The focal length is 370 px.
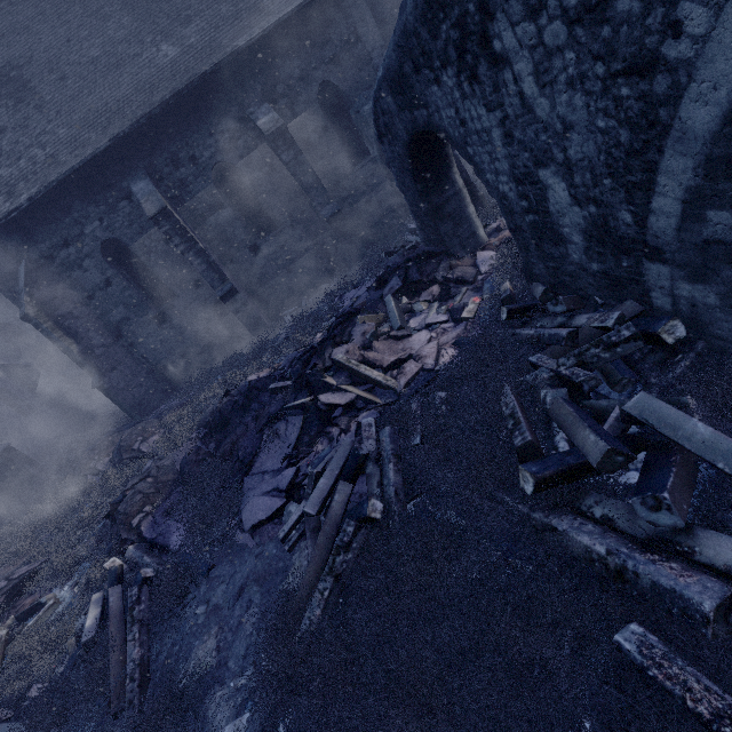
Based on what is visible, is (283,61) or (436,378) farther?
(283,61)

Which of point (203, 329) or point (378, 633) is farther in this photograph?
point (203, 329)

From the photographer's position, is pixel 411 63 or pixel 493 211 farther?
pixel 493 211

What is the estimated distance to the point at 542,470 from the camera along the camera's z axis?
3018 mm

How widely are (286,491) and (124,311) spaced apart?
35.3 feet

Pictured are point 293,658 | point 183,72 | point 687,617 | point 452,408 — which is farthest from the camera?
point 183,72

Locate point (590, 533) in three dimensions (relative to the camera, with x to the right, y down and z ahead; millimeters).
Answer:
(1647, 1228, 2682)

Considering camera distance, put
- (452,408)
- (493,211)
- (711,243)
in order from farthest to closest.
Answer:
(493,211)
(452,408)
(711,243)

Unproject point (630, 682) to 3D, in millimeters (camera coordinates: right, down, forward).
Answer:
(1516, 1811, 2096)

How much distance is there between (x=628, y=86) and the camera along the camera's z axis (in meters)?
2.62

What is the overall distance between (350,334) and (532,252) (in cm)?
370

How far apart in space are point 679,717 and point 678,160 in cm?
345

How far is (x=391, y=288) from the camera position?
8.34 m

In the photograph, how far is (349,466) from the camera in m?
4.54

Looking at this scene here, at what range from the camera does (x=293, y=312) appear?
1320 centimetres

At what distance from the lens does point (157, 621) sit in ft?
16.7

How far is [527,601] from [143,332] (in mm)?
13991

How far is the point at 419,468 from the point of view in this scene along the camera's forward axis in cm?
427

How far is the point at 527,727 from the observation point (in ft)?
7.09

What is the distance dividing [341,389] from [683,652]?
16.4 ft

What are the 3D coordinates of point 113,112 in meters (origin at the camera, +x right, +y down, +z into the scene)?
(-7.48, -7.52, 10.86)

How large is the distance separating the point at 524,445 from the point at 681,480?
1065 millimetres

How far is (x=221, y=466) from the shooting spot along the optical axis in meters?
6.89
